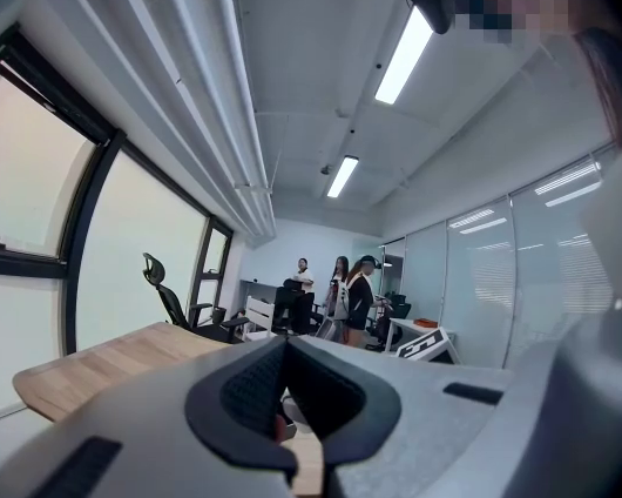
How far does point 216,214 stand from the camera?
88.35 inches

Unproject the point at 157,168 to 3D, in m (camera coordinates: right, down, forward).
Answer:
(-1.221, -0.673, 1.053)

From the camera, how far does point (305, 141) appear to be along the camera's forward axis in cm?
274.2

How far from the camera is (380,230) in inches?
186.46

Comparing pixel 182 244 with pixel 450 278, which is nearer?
pixel 182 244

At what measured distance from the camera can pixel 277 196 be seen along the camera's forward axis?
4525 millimetres

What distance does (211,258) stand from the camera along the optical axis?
2.583 meters

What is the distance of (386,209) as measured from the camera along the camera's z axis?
4559 mm

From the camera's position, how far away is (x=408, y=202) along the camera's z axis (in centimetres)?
361.0

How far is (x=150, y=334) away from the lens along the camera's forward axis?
0.565m

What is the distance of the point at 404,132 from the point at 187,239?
3424 mm

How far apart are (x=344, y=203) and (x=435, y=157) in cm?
245.6

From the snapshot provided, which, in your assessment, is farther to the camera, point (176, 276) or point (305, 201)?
point (305, 201)

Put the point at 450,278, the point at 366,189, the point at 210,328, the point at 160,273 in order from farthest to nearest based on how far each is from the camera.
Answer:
the point at 366,189, the point at 450,278, the point at 210,328, the point at 160,273

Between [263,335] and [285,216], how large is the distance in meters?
3.219

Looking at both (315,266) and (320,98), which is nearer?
(320,98)

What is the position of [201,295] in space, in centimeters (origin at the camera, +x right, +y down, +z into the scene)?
(-167.6, 72.2, 235.8)

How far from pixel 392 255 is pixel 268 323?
3502 mm

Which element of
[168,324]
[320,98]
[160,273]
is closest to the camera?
[168,324]

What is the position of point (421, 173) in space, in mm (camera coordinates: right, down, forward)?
(2283, -1527, 3227)

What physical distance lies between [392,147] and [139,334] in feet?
12.212

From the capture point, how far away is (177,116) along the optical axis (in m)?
0.820

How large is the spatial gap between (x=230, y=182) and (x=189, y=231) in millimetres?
793
